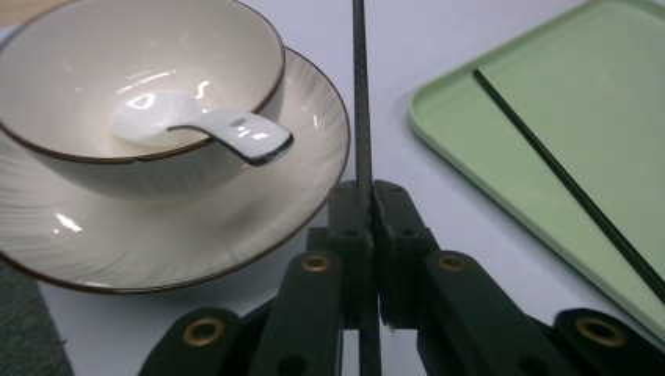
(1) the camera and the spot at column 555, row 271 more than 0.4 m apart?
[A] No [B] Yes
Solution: A
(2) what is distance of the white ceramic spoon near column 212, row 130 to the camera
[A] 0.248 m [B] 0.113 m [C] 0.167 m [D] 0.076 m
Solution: B
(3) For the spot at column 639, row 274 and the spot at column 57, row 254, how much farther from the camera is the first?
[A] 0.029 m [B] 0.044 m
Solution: B
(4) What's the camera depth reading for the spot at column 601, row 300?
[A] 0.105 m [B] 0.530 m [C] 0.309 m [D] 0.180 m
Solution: D
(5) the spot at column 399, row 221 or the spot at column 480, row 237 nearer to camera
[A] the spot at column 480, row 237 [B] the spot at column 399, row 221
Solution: B
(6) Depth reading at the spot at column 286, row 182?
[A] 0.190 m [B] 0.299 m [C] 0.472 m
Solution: A
